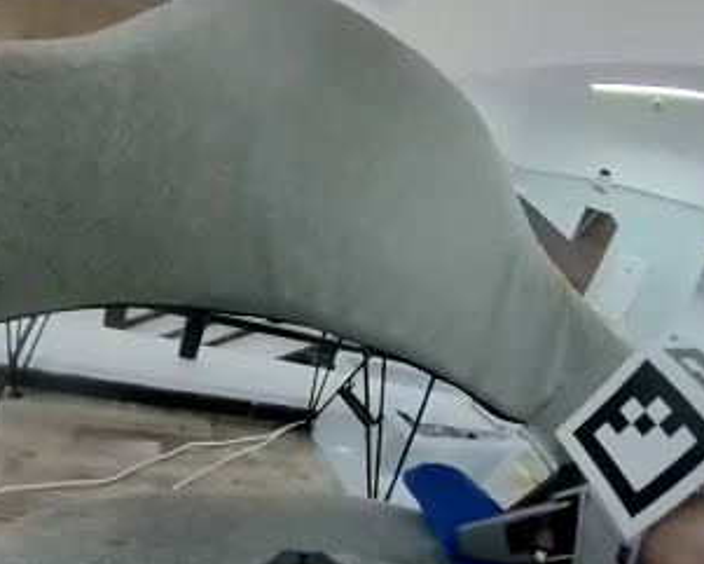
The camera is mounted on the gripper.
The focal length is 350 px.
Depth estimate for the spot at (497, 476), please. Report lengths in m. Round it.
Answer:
1.01 m
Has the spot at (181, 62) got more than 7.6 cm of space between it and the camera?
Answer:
yes
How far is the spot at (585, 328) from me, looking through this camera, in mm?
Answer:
281 mm
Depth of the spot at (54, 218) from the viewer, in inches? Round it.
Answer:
5 in
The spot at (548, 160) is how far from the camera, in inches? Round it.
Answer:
159 in
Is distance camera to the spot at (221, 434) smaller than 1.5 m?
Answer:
yes
